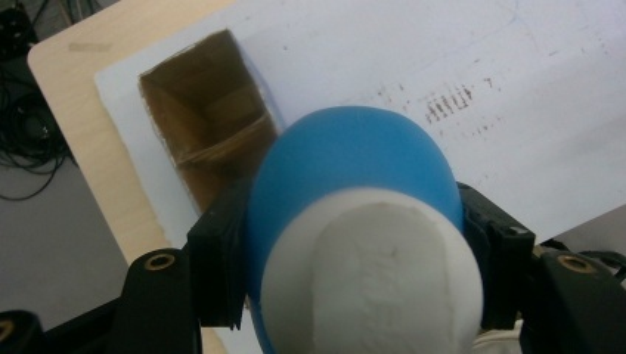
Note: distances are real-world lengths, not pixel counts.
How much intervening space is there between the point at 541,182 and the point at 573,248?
31.23 inches

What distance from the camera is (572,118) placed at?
0.449 metres

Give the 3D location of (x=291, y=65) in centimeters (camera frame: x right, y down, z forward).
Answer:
(-3.1, -16.0, 45.9)

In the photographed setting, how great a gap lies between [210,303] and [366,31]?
1.501 feet

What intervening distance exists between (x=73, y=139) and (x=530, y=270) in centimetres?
60.2

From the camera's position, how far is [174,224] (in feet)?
1.567

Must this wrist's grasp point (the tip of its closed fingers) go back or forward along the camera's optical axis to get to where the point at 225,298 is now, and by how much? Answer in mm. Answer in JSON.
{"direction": "back", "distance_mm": 37}

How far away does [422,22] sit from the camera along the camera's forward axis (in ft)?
1.481

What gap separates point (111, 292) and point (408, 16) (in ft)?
4.369

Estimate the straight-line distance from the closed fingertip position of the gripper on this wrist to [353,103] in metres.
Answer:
0.365

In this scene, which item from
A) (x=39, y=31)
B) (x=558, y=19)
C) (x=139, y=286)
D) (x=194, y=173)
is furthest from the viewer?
(x=39, y=31)

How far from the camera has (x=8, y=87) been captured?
1.111 meters

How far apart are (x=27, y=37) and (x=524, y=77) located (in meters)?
1.481

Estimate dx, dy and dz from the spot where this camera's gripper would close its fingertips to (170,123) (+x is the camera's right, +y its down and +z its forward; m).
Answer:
(-0.157, -0.063, 0.215)

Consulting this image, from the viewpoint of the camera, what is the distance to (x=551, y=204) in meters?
0.454

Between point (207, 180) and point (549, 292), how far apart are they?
33.0 centimetres

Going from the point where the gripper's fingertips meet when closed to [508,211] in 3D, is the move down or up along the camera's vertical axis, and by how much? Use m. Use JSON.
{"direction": "down", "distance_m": 0.042}

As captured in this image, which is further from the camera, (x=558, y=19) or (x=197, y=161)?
(x=558, y=19)

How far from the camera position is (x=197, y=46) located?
300mm

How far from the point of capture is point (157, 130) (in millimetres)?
302

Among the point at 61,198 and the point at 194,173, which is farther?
the point at 61,198

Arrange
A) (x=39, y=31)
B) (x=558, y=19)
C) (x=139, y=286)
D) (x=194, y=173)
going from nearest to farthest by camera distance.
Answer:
1. (x=139, y=286)
2. (x=194, y=173)
3. (x=558, y=19)
4. (x=39, y=31)

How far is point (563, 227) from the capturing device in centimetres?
45.5

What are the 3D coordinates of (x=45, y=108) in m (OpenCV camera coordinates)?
(-0.941, -0.242, 1.113)

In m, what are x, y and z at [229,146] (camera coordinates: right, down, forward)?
(-0.089, -0.032, 0.339)

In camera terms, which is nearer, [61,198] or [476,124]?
[476,124]

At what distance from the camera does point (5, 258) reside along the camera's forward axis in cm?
120.8
